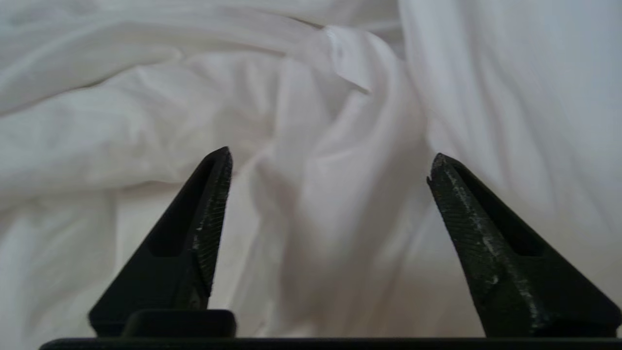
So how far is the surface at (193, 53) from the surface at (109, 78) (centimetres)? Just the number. 4
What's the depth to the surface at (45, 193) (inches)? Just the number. 6
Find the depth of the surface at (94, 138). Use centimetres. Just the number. 15
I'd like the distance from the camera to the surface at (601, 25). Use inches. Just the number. 5
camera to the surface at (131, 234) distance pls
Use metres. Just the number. 0.18
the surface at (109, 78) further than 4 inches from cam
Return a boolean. true
